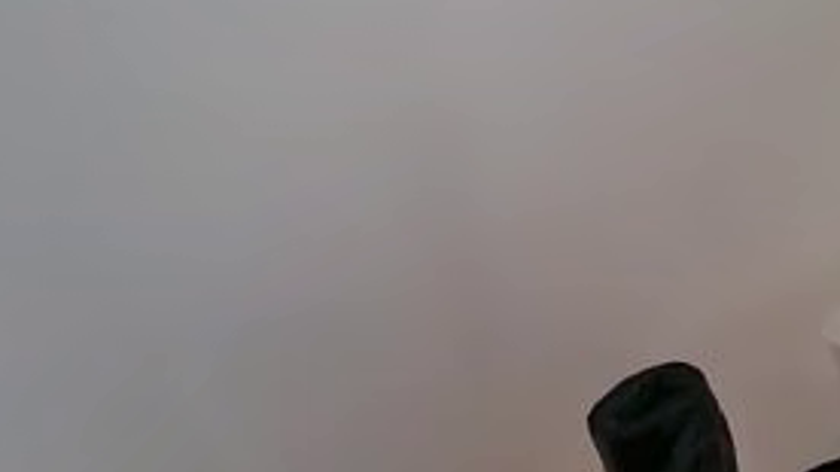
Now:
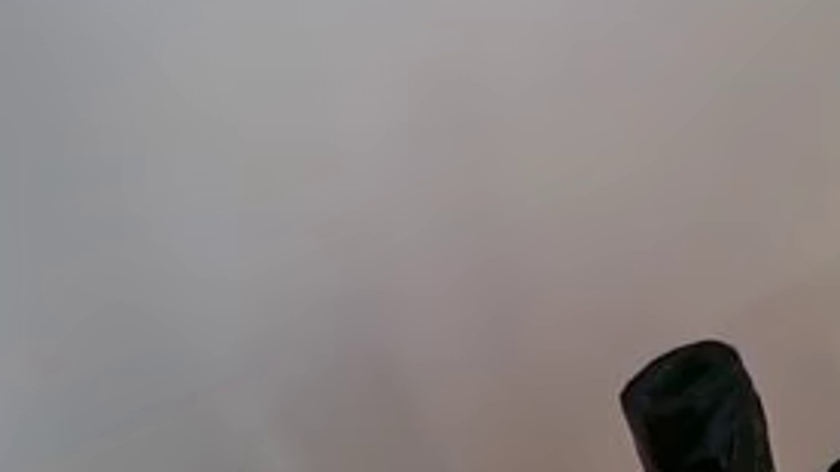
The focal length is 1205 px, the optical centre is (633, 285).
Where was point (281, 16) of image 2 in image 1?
[247, 45]
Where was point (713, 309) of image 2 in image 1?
[681, 324]
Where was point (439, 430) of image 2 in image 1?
[411, 453]
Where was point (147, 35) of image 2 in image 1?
[113, 65]
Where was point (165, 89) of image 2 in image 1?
[132, 119]
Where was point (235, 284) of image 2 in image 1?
[204, 311]
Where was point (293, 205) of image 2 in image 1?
[261, 232]
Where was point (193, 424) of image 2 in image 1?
[163, 452]
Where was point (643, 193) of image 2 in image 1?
[611, 214]
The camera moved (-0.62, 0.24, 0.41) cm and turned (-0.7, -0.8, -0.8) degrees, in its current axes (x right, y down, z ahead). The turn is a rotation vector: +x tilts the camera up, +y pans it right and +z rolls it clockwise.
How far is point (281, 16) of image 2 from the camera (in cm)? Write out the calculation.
In image 1: (247, 45)
Lens distortion: small
Without the rotation = (247, 45) rotated by (0.7, 0.8, 0.8) degrees = (268, 25)
Disparity in x = 268 - 281 = -13 px
Pixels from centre = 268 - 633 = -365 px
Depth = (focal length * move right - pixels from centre * move ahead) / disparity = (1205 * (-0.62) - (-365) * 0.41) / (-13) = (-747.1 - (-149.65)) / (-13) = -597.45 / (-13) = 46.0 cm
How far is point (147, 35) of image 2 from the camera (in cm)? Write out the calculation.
In image 1: (113, 65)
Lens distortion: small
Without the rotation = (113, 65) rotated by (0.7, 0.8, 0.8) degrees = (135, 44)
Disparity in x = 135 - 147 = -12 px
Pixels from centre = 135 - 633 = -498 px
Depth = (focal length * move right - pixels from centre * move ahead) / disparity = (1205 * (-0.62) - (-498) * 0.41) / (-12) = (-747.1 - (-204.18)) / (-12) = -542.92 / (-12) = 45.2 cm
